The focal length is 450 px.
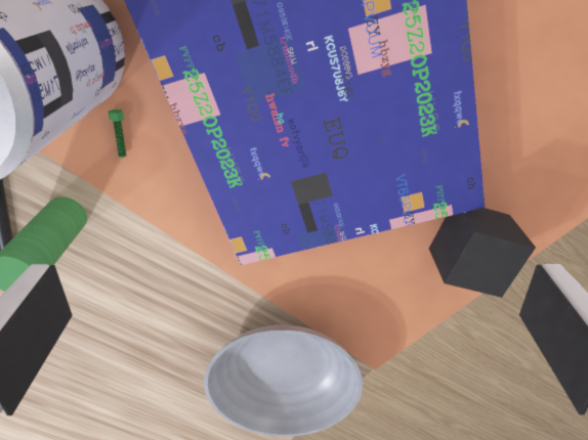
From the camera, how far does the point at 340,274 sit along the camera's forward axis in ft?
1.09

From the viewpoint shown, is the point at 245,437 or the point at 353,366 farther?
the point at 245,437

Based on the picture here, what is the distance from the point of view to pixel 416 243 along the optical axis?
1.044ft

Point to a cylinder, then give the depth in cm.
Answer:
[38, 242], 26.1 cm

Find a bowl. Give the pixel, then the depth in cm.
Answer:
[283,381], 38.7 cm

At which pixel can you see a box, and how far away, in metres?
(318,100), 0.247 metres

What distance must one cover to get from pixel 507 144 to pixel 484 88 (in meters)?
0.04

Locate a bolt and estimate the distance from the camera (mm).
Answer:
[118, 129], 272 mm

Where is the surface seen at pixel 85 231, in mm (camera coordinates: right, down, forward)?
(-146, 8, 317)

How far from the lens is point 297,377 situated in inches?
15.14

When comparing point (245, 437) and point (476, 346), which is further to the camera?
point (476, 346)

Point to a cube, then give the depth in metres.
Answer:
(480, 251), 0.272 metres

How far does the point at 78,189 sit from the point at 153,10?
0.440 feet

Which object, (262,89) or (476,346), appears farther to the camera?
(476,346)

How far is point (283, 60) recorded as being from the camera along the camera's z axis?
0.776 feet

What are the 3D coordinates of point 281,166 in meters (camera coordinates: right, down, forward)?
(-0.007, -0.032, 0.267)

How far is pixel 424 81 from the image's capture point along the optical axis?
241mm

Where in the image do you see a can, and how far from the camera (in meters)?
(34, 66), 0.165 meters

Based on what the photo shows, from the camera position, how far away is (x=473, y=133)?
0.26 m

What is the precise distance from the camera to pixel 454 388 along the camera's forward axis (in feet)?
4.85

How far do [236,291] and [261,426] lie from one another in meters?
0.13

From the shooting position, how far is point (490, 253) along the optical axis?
0.27 meters
